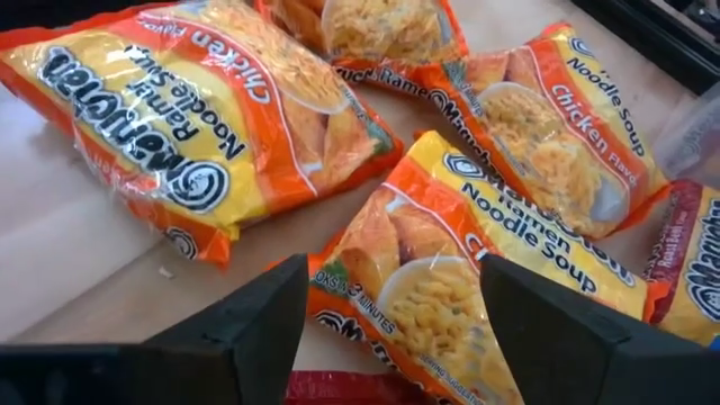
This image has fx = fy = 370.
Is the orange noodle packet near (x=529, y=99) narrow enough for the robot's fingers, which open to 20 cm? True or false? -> true
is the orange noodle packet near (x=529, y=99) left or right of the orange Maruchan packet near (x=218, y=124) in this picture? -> right
